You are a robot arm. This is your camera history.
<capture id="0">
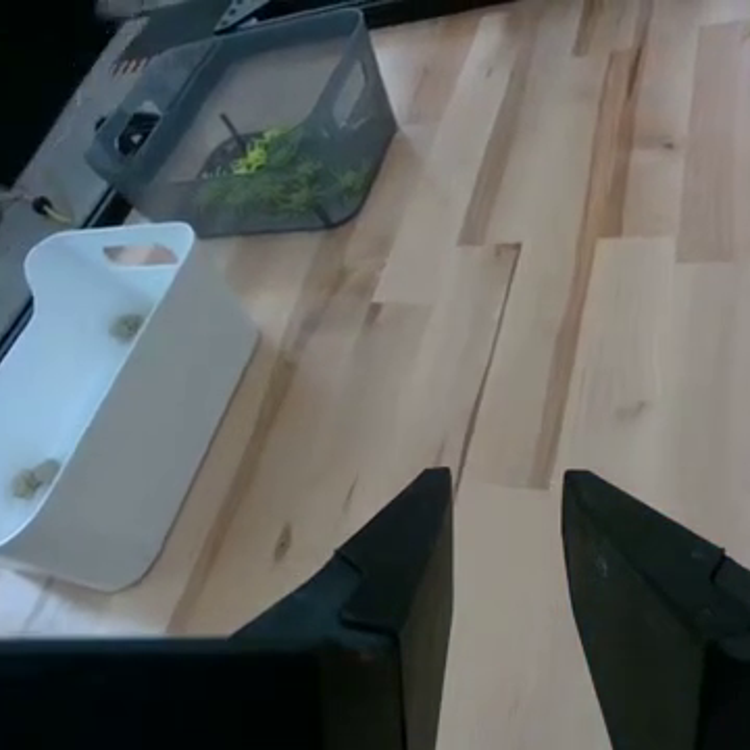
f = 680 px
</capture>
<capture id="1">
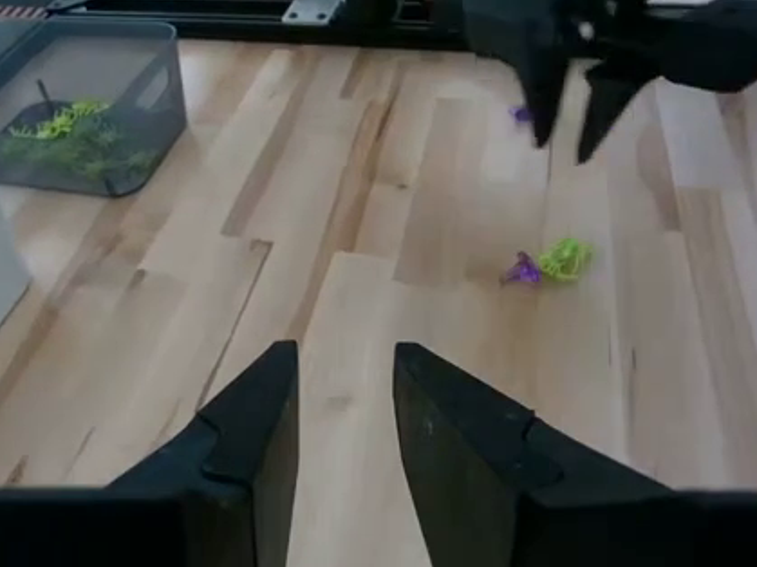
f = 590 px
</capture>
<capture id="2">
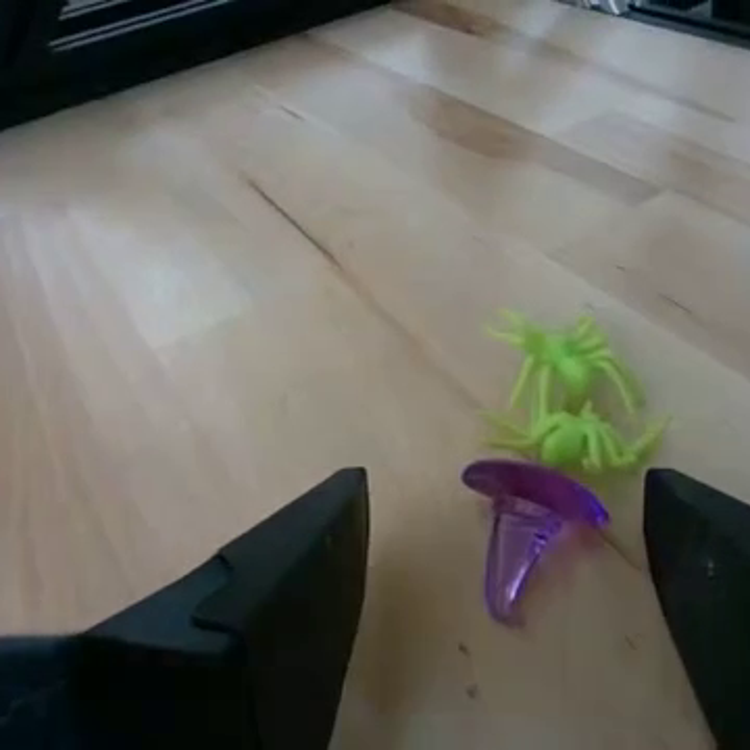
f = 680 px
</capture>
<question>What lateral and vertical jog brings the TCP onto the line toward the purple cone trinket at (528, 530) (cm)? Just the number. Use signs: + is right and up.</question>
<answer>(+0.3, -0.4)</answer>
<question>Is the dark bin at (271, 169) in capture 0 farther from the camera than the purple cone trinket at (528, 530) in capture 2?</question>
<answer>yes</answer>
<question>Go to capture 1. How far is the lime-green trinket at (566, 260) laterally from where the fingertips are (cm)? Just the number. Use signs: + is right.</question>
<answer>+16.0</answer>
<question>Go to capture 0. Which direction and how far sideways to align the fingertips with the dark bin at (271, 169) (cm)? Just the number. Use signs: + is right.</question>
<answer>-12.4</answer>
